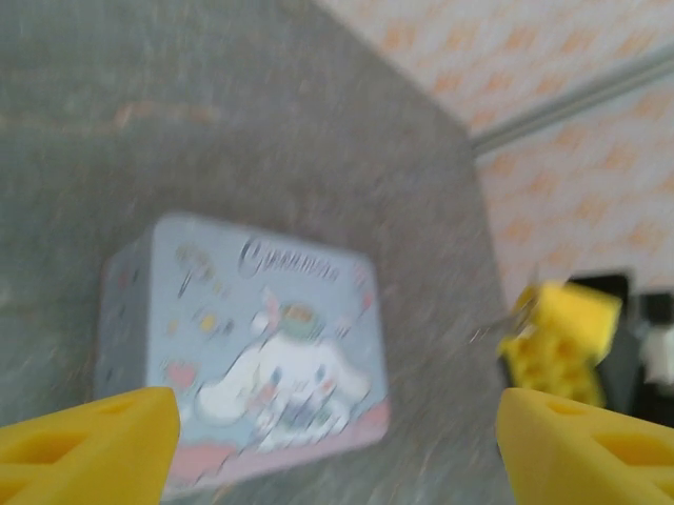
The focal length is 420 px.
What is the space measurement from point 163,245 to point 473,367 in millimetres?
491

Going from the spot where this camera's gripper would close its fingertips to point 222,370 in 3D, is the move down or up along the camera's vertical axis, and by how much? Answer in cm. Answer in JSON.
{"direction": "down", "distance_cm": 2.4}

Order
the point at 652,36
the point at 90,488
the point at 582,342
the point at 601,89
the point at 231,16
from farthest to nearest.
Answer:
the point at 601,89 > the point at 652,36 > the point at 231,16 > the point at 582,342 > the point at 90,488

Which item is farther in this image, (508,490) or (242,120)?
(508,490)

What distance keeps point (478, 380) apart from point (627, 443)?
543 mm

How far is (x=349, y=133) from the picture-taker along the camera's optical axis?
491 millimetres

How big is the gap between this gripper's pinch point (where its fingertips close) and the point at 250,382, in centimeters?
13.3

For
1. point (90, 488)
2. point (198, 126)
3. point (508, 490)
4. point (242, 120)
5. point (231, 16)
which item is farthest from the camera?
point (508, 490)

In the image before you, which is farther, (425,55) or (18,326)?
(425,55)

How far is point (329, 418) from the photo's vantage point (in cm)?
24.9

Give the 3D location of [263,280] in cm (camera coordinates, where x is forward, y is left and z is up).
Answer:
(23.9, 3.9, -1.6)

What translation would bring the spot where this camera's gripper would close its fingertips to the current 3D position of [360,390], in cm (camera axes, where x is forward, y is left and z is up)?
(18.3, -1.8, -5.7)

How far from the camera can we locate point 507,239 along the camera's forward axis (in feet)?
2.624

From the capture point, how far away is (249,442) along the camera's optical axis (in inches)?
8.10

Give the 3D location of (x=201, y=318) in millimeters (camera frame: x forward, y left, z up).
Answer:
(204, 64, -32)

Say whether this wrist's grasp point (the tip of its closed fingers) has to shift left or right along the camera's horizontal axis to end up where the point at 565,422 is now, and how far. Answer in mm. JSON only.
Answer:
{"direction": "right", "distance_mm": 40}

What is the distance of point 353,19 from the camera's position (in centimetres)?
56.3

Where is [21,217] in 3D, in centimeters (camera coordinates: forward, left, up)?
(22.3, 16.9, 2.0)

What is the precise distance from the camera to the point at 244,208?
342 millimetres

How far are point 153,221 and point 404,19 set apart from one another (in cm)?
47.6

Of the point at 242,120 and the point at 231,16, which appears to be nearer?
the point at 242,120

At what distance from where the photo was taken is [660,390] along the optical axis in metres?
0.212

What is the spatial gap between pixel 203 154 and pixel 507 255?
0.646 meters

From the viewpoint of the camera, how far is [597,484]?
0.061 meters

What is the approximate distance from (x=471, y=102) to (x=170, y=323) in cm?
72.0

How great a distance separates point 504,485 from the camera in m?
0.550

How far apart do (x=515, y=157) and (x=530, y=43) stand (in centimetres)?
23.8
